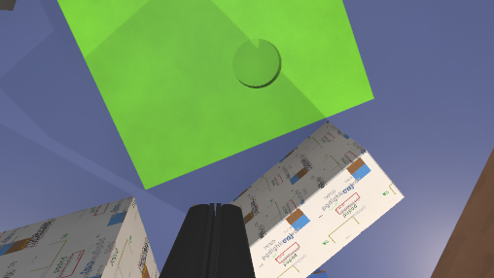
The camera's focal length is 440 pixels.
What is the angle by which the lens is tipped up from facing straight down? 16 deg
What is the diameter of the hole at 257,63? 4.0cm
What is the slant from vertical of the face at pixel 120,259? 0 deg
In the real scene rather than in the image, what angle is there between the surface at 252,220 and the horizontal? 90 deg
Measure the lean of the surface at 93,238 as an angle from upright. 0 deg
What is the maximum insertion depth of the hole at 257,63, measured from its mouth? 1.2cm
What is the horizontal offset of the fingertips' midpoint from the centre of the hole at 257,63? 4.5cm
